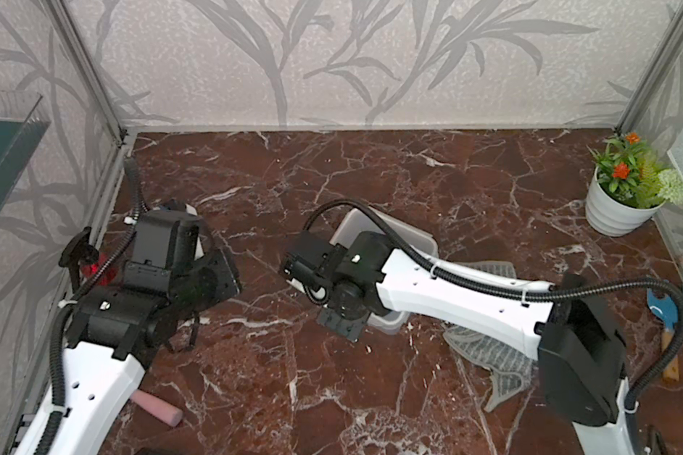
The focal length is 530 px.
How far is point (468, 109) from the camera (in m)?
1.241
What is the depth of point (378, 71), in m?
1.156
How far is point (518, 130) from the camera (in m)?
1.225
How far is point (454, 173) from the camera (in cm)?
115.4
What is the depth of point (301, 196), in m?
1.113
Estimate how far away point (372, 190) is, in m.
1.126
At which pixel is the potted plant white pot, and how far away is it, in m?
(636, 172), 0.941 m
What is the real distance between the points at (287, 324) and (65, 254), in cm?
37.3
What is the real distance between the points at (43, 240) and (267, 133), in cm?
49.4
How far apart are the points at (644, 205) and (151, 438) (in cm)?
92.2
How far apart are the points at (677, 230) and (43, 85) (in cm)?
127.8
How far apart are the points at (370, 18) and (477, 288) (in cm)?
67.7
